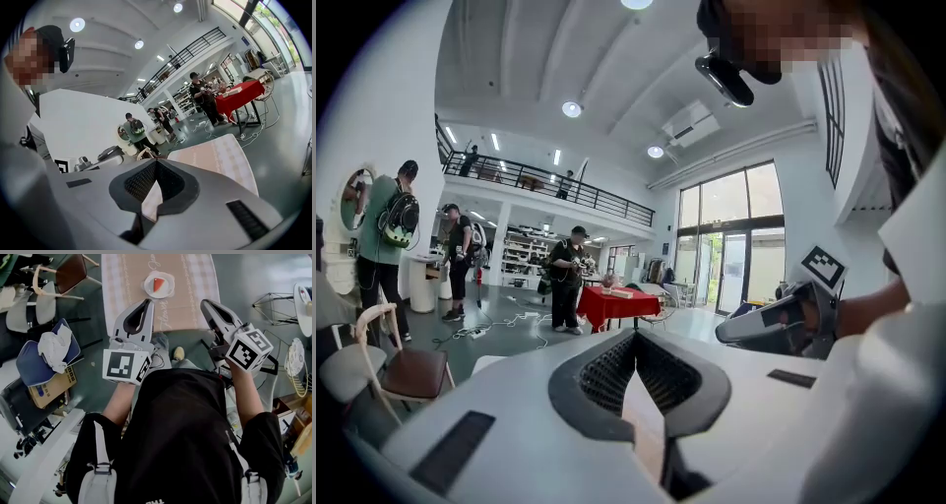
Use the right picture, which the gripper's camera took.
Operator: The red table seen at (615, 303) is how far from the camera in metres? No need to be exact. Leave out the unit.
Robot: 1.4
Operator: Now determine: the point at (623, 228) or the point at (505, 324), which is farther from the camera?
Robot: point at (623, 228)
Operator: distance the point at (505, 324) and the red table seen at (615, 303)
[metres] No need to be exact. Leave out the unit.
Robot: 1.7
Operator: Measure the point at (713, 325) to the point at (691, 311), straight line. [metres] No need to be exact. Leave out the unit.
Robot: 1.0
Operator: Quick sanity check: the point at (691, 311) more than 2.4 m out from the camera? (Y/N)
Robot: Y
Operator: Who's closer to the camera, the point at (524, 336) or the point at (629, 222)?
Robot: point at (524, 336)
